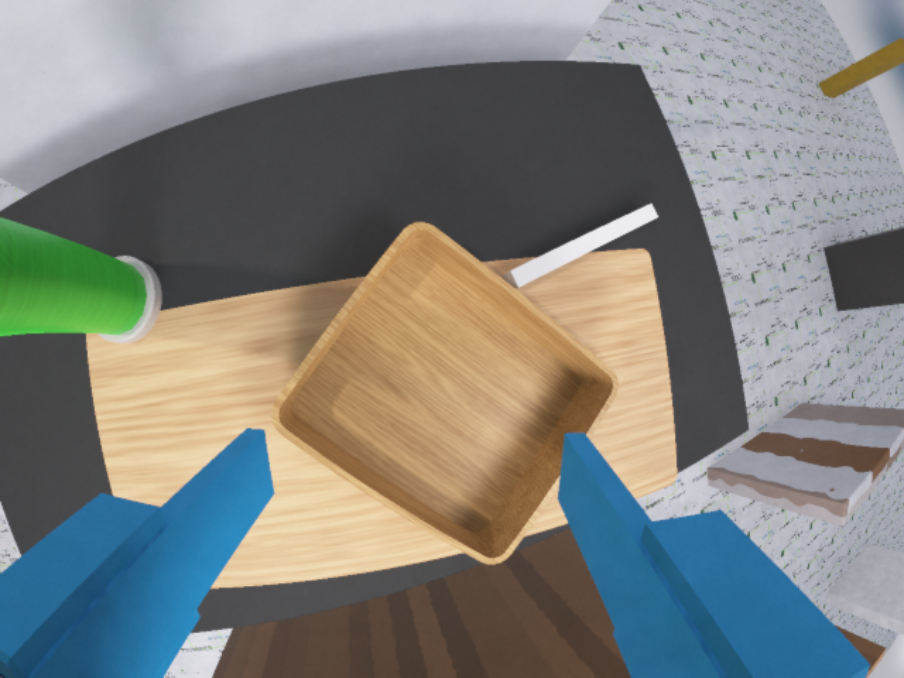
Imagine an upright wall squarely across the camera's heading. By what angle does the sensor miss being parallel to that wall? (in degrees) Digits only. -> 78
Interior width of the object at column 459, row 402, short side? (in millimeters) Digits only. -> 204
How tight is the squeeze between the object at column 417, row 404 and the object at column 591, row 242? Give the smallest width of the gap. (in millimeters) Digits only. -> 22
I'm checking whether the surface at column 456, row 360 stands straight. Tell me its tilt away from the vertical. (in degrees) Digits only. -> 90
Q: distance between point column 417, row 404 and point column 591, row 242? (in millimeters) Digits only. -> 254
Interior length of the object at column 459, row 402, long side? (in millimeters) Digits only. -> 236
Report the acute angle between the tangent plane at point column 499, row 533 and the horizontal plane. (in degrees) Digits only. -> 90
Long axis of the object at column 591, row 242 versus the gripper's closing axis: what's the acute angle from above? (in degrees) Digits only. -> 28
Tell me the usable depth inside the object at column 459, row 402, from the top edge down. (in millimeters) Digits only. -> 67
